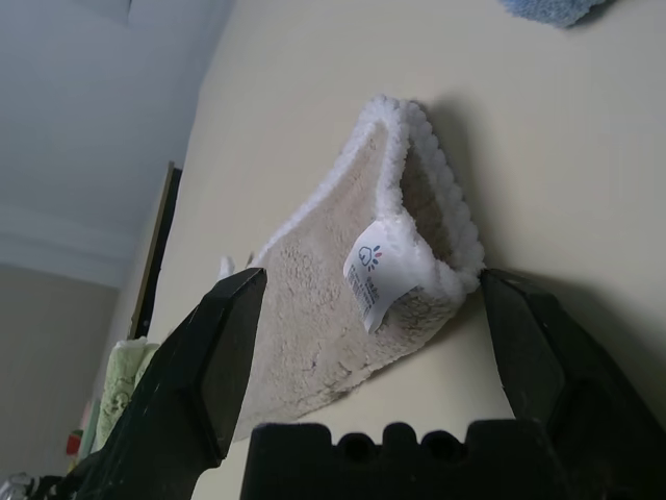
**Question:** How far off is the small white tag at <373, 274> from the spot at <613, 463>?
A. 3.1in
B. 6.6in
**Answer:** A.

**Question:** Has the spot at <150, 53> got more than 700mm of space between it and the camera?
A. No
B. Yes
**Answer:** B.

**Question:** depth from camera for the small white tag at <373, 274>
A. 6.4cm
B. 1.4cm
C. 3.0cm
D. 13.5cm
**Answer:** D.

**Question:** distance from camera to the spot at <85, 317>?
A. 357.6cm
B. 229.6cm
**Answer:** B.

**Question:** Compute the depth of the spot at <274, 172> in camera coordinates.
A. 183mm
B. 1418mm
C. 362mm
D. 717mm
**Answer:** C.

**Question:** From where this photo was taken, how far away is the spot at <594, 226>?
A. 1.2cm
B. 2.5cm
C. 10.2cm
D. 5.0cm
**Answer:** C.

